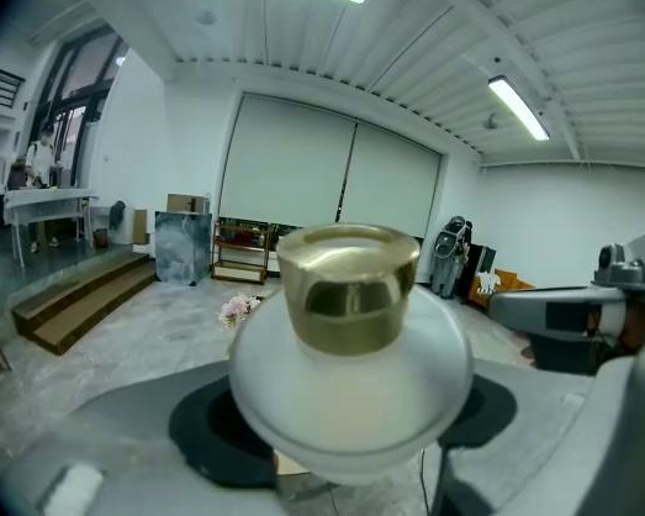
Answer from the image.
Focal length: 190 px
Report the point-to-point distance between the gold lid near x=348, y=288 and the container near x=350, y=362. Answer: 0.03 meters
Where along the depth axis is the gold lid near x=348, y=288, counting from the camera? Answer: 0.06 meters
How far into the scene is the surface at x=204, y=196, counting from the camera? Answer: 2.04 meters
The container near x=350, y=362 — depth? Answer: 0.06 meters
